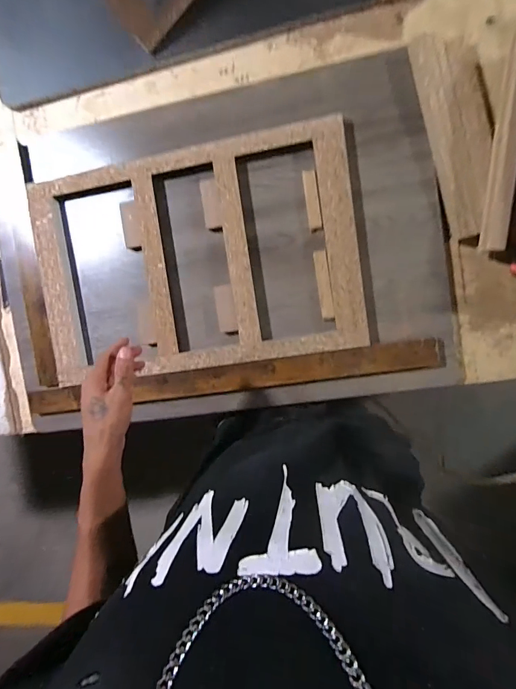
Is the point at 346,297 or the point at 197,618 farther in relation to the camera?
the point at 346,297

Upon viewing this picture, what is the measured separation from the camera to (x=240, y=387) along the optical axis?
66.4cm

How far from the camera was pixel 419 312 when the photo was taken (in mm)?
623

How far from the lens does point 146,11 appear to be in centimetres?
62.5

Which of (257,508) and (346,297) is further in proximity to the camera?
(346,297)

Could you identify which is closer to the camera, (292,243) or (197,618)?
(197,618)

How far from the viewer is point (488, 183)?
0.58 metres

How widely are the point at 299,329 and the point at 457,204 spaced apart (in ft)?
1.05

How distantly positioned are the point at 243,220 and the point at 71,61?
442mm

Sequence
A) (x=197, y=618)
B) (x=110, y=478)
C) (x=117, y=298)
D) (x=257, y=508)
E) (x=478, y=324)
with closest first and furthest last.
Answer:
(x=197, y=618)
(x=257, y=508)
(x=110, y=478)
(x=478, y=324)
(x=117, y=298)

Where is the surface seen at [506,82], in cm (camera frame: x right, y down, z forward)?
(37.1, -39.1, 56.2)

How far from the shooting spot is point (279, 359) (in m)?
0.64

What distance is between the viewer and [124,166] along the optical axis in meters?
0.65

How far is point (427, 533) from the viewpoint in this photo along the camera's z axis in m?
0.33

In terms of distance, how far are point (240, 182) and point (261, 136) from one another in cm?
7.8

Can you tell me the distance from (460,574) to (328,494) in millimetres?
111

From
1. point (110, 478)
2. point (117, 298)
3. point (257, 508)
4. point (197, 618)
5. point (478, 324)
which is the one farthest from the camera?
point (117, 298)

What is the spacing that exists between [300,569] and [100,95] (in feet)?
2.66

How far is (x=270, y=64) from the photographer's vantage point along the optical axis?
639mm

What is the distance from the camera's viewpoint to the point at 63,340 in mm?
690

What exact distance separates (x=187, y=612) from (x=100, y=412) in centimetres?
25.7

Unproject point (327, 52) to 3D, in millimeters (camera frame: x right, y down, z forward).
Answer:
(115, -485, 625)

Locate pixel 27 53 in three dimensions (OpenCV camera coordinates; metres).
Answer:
(-0.413, -0.521, 0.674)
